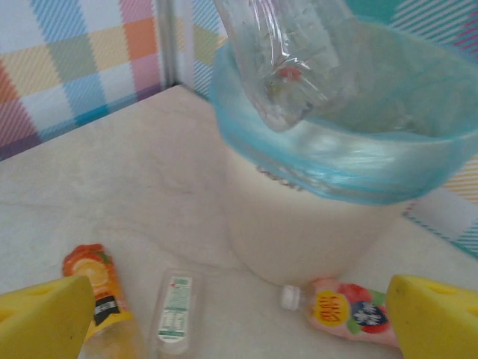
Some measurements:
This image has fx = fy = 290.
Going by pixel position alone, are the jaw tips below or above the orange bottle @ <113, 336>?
Above

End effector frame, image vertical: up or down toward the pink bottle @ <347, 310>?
Down

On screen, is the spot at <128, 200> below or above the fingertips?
Above

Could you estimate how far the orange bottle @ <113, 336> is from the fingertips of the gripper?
31.5 cm

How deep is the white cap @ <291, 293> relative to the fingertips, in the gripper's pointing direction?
21.1 cm

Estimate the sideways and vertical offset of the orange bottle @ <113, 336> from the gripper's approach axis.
Left by 14.2 cm, down by 23.6 cm

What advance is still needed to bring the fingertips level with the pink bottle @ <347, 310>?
18.3 cm

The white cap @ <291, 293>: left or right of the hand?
Right

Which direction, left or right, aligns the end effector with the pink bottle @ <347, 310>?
Right

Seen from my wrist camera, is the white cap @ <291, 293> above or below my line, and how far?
Down by 22.9 cm

